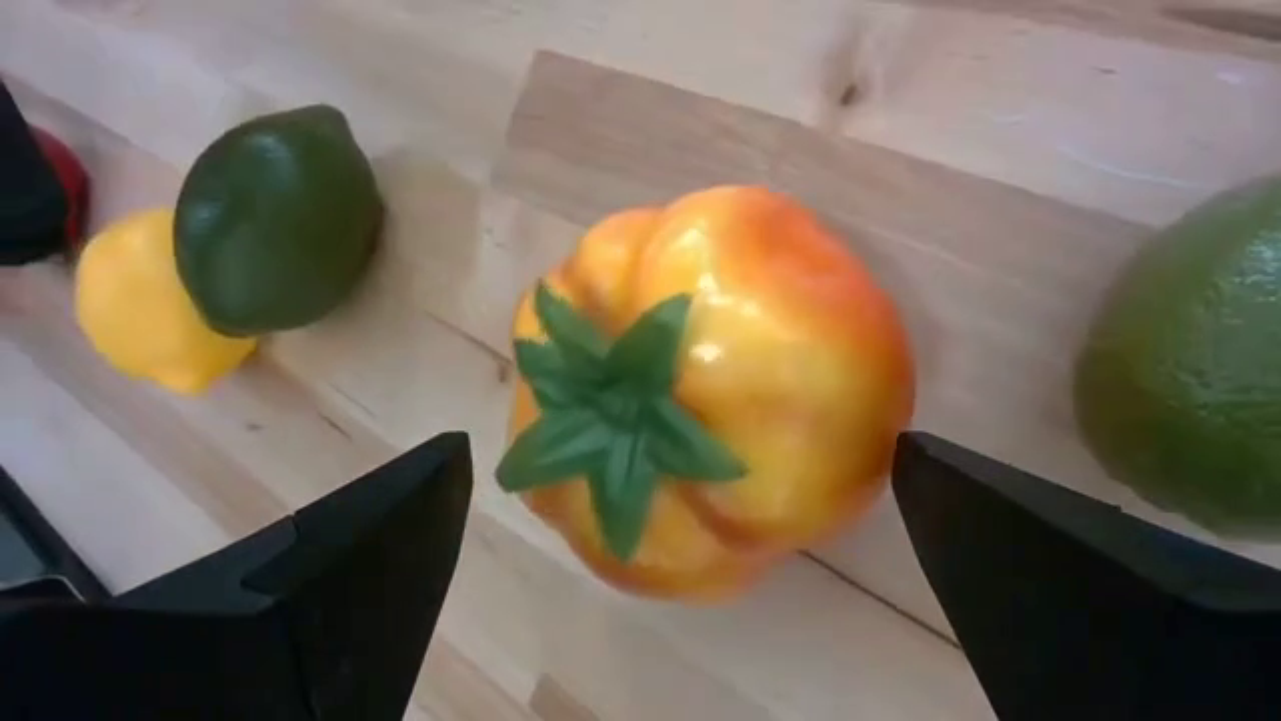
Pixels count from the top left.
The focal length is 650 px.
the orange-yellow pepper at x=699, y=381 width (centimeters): 7.4
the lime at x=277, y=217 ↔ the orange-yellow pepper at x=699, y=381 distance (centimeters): 14.3
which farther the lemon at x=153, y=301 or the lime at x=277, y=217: lemon
